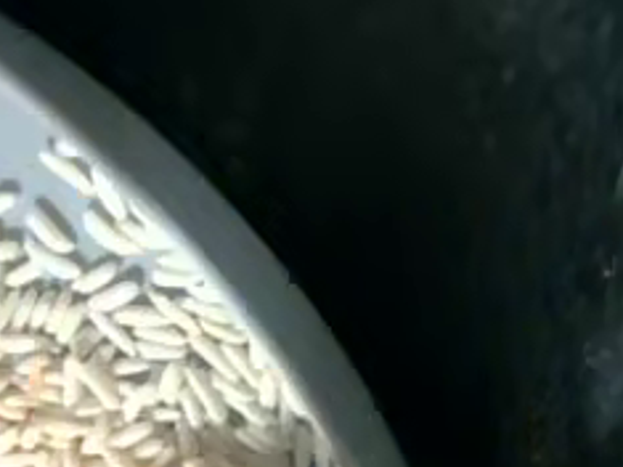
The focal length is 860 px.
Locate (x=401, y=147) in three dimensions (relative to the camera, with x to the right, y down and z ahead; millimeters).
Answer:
(9, -9, 88)

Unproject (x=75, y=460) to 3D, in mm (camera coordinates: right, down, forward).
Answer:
(-26, 26, 103)

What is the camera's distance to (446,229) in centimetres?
8.9

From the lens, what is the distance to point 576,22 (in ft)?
0.25

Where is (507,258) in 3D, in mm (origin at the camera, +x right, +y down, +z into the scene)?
(20, 3, 87)

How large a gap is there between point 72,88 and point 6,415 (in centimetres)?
3.9

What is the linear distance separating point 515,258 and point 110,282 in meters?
0.04

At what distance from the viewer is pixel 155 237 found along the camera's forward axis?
9.1 cm

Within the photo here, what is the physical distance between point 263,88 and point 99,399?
3.9 centimetres

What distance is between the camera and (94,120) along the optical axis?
0.293 feet

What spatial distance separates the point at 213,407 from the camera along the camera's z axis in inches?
3.73

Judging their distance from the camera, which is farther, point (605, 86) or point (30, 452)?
point (30, 452)

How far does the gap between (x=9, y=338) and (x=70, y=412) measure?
0.034ft

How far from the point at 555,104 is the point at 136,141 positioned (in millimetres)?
42

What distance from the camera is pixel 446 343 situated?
9.4 cm

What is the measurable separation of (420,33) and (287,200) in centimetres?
2.4

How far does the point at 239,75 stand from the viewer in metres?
0.09

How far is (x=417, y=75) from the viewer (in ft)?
0.28

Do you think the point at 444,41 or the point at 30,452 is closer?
the point at 444,41

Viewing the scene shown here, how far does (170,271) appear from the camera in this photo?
9.2cm
